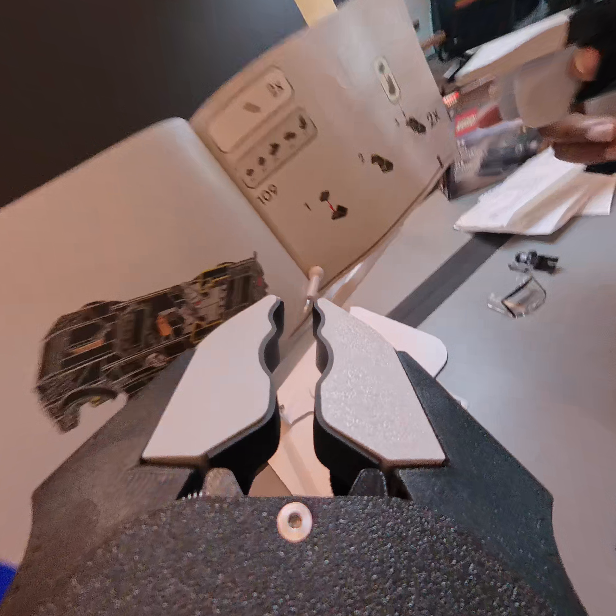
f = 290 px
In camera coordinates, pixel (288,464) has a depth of 0.289m.
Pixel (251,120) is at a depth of 0.162m.
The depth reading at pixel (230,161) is 0.165m.
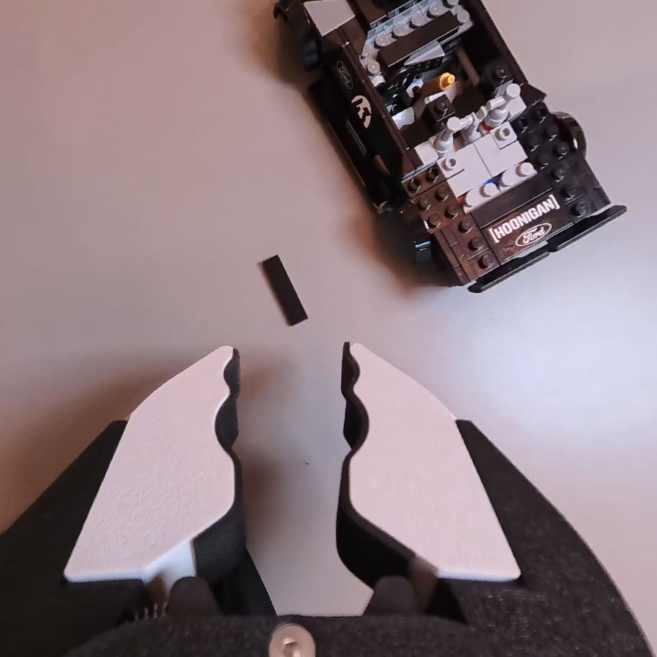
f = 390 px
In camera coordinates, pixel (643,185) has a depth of 0.201m.
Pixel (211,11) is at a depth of 0.198m.
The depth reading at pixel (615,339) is 0.190m.
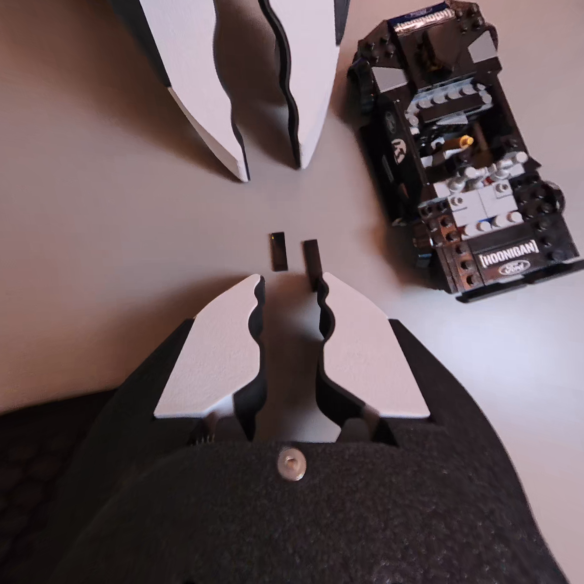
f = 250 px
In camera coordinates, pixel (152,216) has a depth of 0.160m.
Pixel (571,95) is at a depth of 0.153m.
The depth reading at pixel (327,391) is 0.071m.
